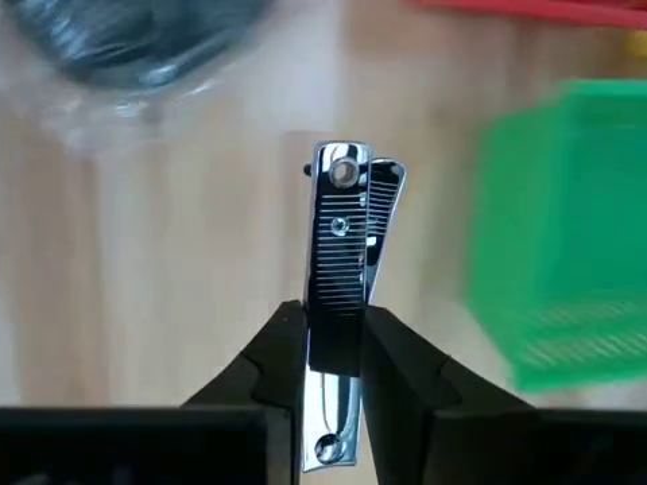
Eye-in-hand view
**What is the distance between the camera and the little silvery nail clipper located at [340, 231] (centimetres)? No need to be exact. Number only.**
9

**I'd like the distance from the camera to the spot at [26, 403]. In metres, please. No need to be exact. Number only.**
0.18

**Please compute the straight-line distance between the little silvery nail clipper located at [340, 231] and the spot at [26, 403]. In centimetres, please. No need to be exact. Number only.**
17

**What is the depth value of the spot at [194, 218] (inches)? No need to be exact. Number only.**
7

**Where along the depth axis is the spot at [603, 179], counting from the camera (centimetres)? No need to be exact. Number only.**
23

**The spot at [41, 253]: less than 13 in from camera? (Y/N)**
Y

